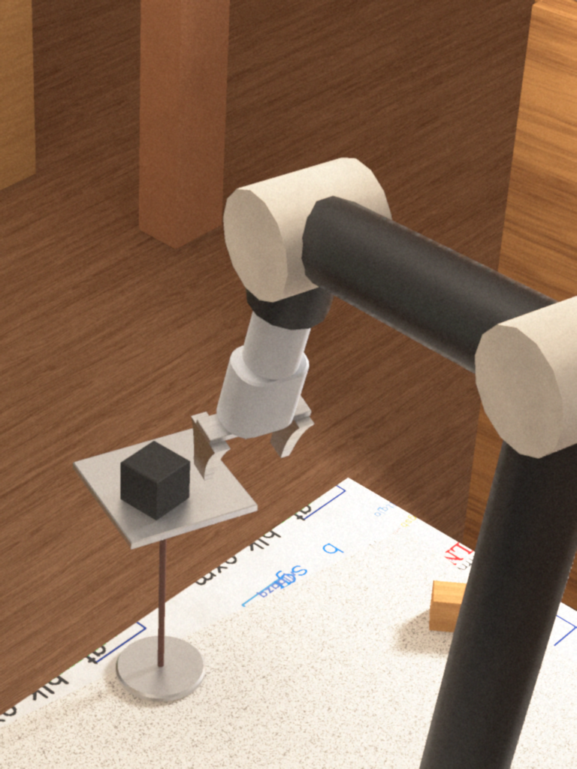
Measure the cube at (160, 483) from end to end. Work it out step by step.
True size ~ 6.9 cm
Edge pixels: (122, 461), (187, 499)
Size in pixels = sqrt((187 - 122)**2 + (499 - 461)**2) = 75 px
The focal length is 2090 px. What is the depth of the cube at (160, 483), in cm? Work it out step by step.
Distance from the camera = focal length * true size / size in pixels = 2090 * 6.9 / 75 = 192.3 cm
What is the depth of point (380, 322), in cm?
352.2
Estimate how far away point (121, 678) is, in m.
1.94
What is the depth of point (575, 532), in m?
1.29
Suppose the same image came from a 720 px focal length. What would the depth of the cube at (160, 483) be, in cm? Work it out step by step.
Distance from the camera = focal length * true size / size in pixels = 720 * 6.9 / 75 = 66.2 cm
